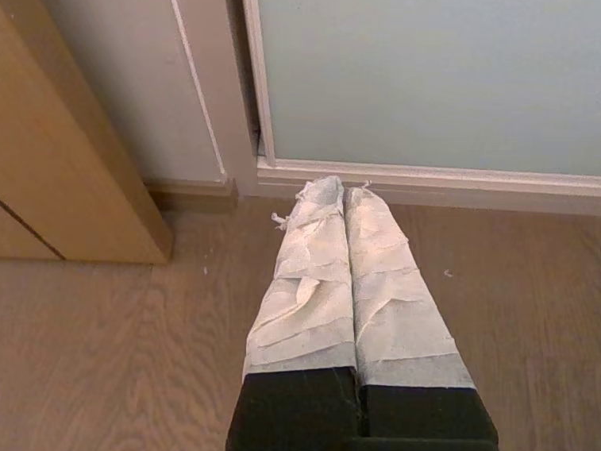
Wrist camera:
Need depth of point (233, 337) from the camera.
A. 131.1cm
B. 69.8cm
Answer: B. 69.8cm
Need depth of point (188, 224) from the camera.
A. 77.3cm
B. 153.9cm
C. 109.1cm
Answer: A. 77.3cm
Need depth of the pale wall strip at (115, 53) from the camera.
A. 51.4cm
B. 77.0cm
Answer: A. 51.4cm
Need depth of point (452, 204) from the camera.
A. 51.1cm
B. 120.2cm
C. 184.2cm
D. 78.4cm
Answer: D. 78.4cm
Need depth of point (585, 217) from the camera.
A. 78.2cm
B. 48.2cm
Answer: A. 78.2cm
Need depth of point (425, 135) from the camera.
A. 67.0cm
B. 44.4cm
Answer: A. 67.0cm
